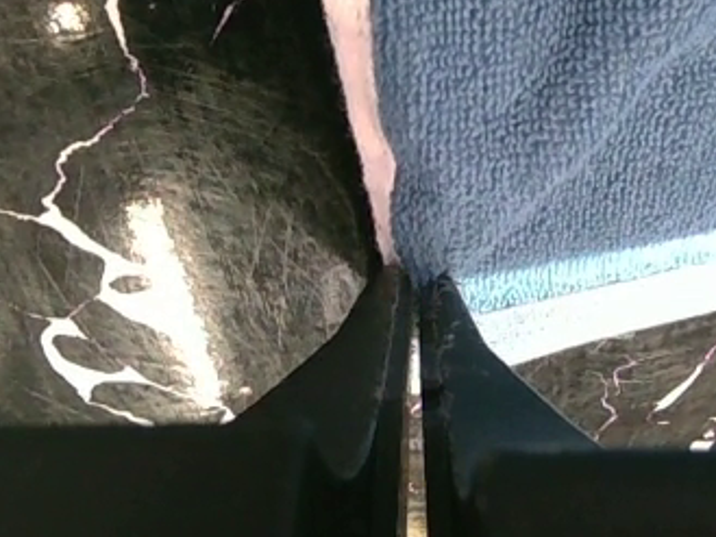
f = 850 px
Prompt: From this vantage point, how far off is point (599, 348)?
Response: 18.4 cm

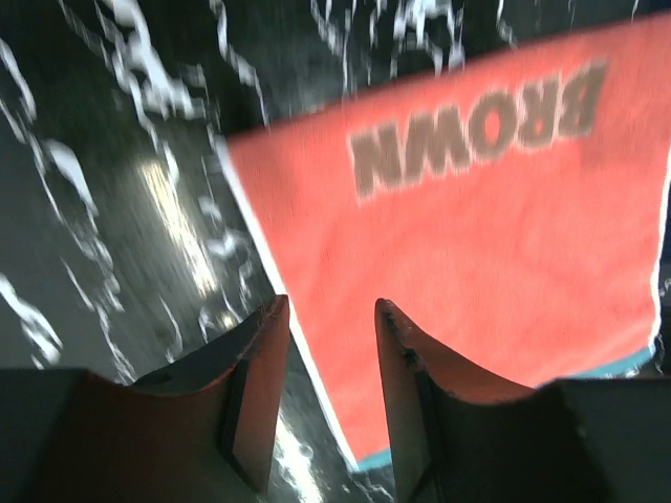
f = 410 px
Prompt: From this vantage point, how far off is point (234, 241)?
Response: 21.9 cm

